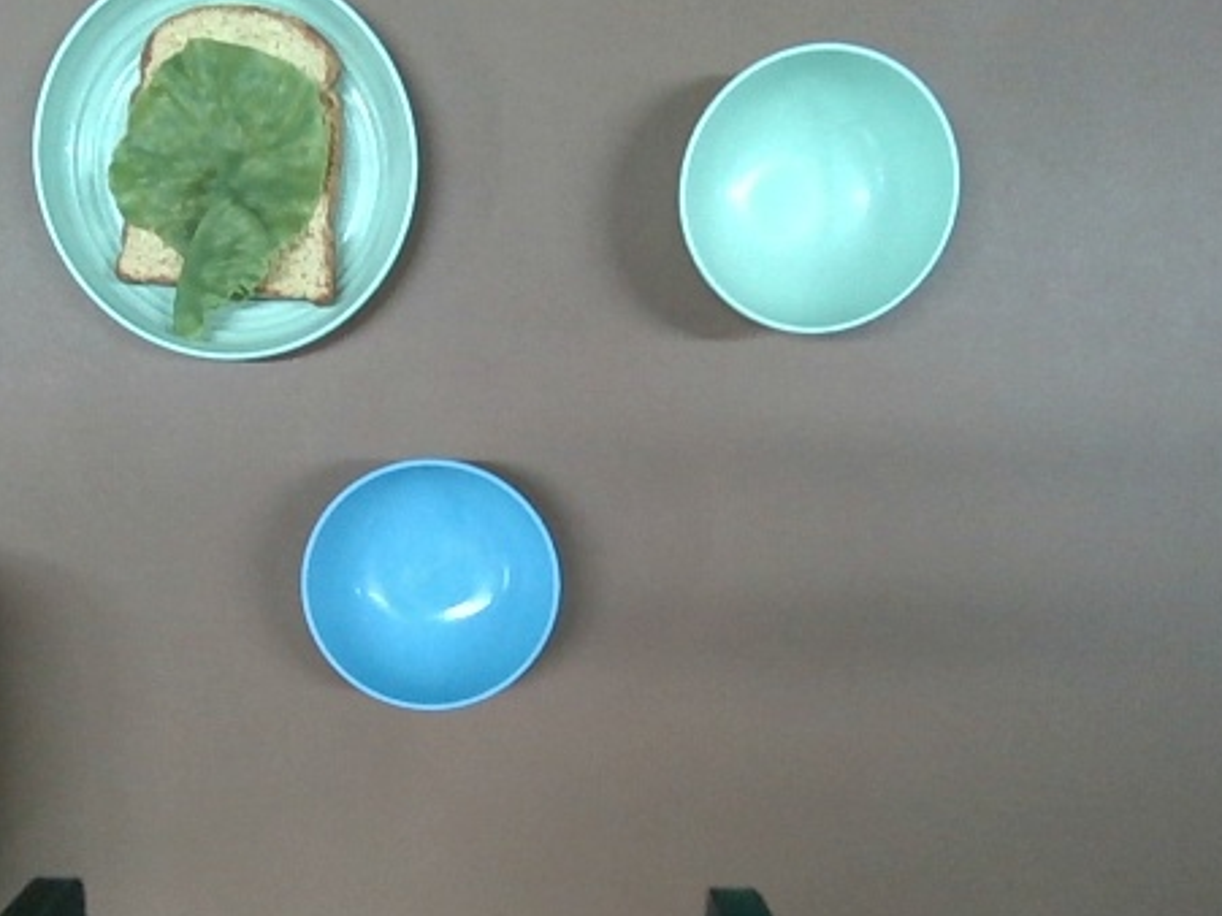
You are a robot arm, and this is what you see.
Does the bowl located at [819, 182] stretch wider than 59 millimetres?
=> yes
